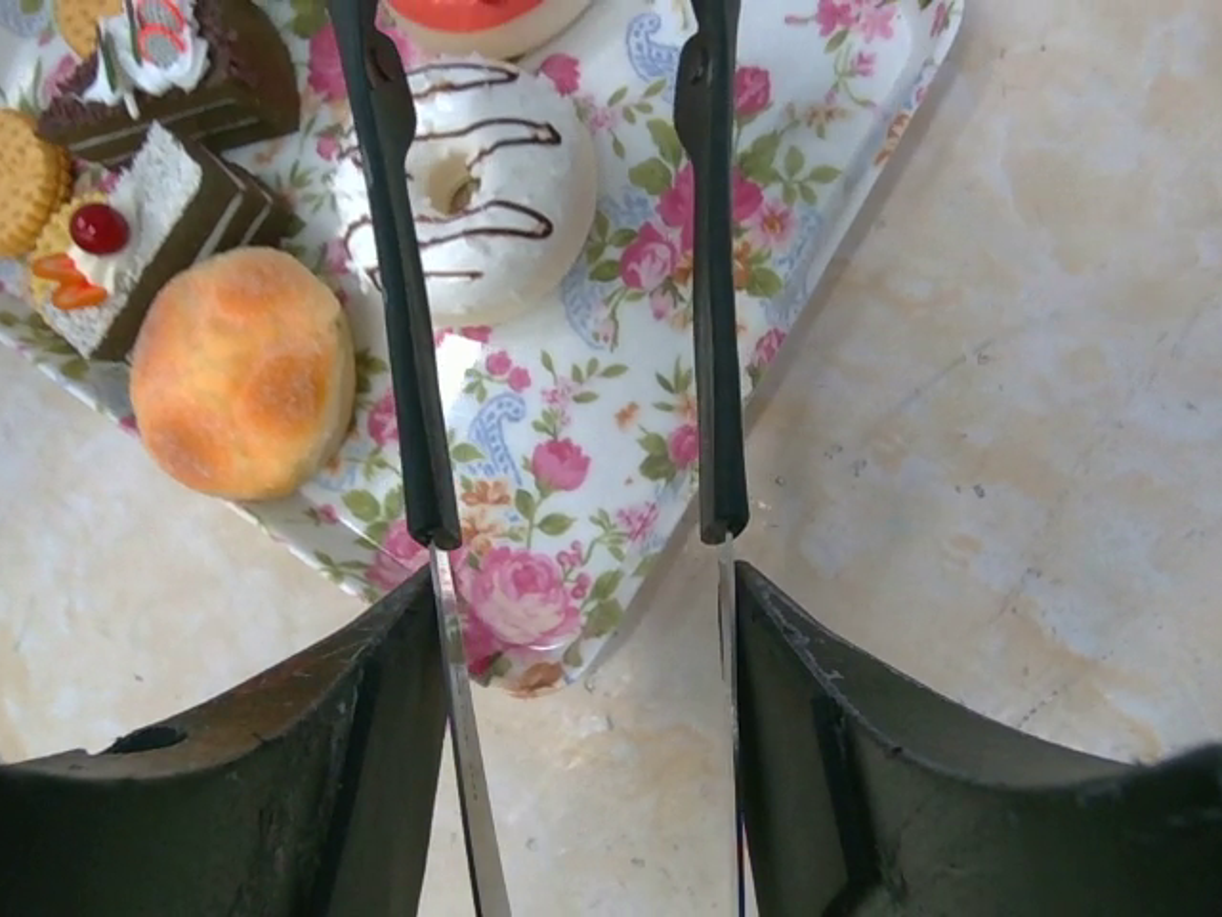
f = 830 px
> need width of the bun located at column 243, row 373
Around 0.059 meters across.
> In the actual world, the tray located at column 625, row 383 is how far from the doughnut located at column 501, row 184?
Close to 0.059 meters.
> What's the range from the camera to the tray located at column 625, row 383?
Close to 0.218 meters.
